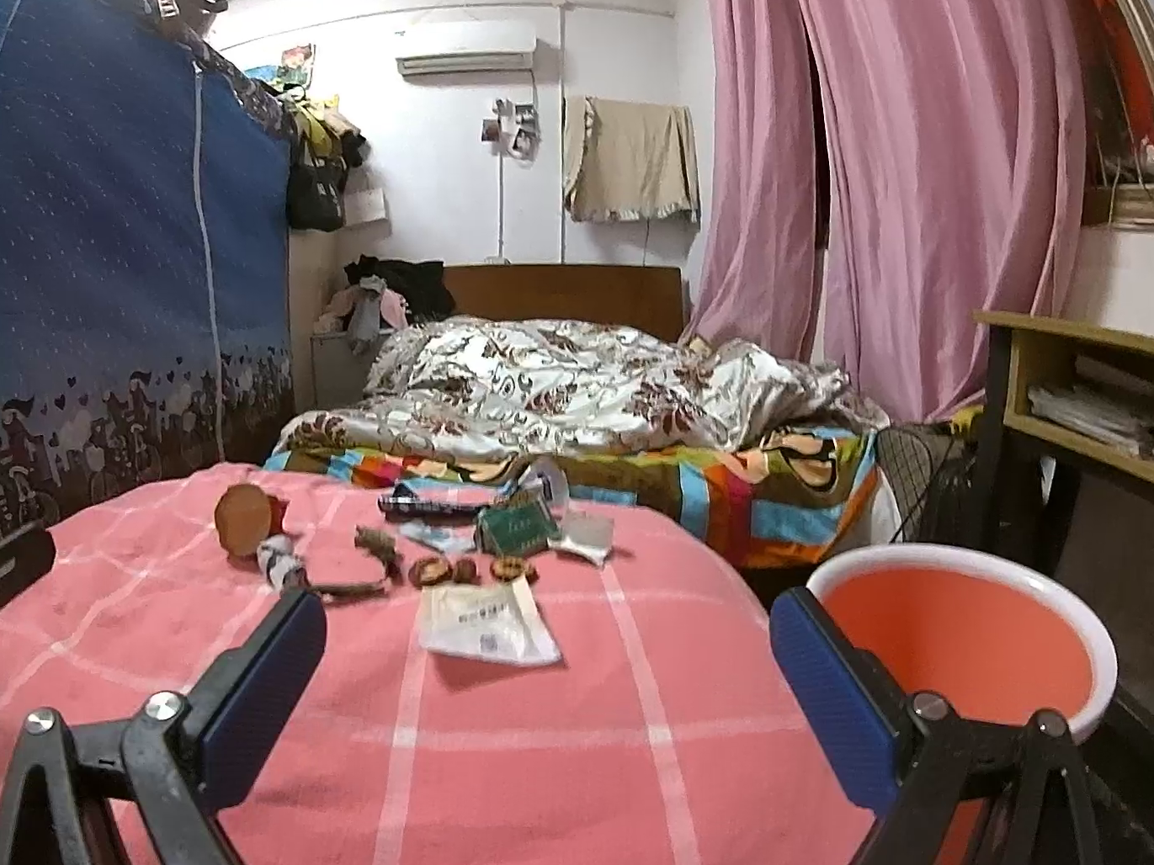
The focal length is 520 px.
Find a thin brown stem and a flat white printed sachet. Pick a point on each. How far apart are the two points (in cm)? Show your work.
Thin brown stem: at (349, 586), depth ≈ 28.2 cm
Flat white printed sachet: at (488, 624), depth ≈ 24.9 cm
Gap across the image ≈ 8.6 cm
Depth gap = 28.2 − 24.9 = 3.3 cm
Distance = √(gap across the image² + depth gap²) = √(8.6² + 3.3²) = 9.2 cm
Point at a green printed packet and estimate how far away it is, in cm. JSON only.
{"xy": [518, 530], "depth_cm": 34.6}
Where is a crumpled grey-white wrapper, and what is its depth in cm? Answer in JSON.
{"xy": [279, 561], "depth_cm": 28.8}
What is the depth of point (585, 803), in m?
0.165
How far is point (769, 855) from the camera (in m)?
0.139
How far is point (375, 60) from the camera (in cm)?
234.6
